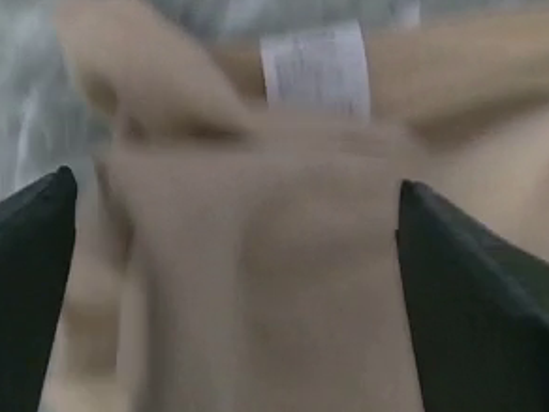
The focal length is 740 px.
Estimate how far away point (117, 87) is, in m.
0.181
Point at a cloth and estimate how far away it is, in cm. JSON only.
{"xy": [219, 247], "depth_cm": 17.3}
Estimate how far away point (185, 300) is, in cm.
16.8
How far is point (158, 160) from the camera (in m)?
0.173
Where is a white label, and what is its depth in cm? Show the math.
Location: (314, 68)
Endpoints: (266, 82), (367, 70)
Span in pixels = √((367 - 266)² + (82 - 70)²) = 102 px
Actual span ≈ 3.0 cm
Depth = focal length × actual span / span in pixels = 740 × 3.0 / 102 = 21.8 cm
